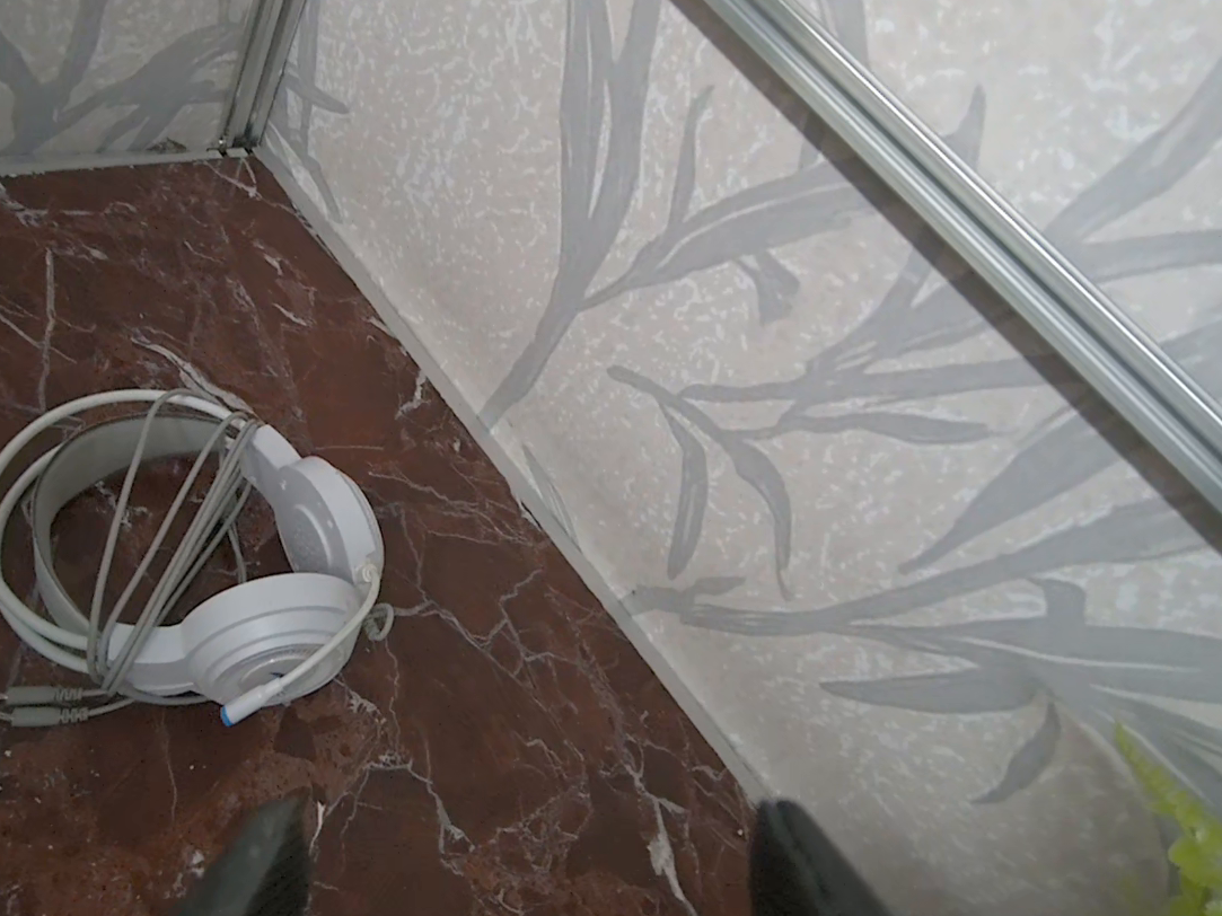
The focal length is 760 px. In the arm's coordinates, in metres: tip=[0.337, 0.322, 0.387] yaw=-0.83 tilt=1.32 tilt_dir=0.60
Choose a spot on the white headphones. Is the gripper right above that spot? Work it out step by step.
White headphones: pixel (257, 644)
Spot straight below the gripper: below the image
Error right in the image ≈ 0.000 m
Error up in the image ≈ 0.171 m
Image right, in the arm's axes = (cos(yaw), sin(yaw)) = (cos(-0.83), sin(-0.83)) = (0.675, -0.738)
Image up, in the arm's axes = (-sin(yaw), cos(yaw)) = (0.738, 0.675)
Move = error right * image right + error up * image up = 0.000 * (0.675, -0.738) + 0.171 * (0.738, 0.675) = (0.126, 0.115) m
New position = tip + move = (0.337, 0.322) + (0.126, 0.115) = (0.463, 0.437) m
Distance to move = sqrt(0.126^2 + 0.115^2) = 0.171 m
Lined up (within 0.02 m)? 0.171 >= 0.02, so no
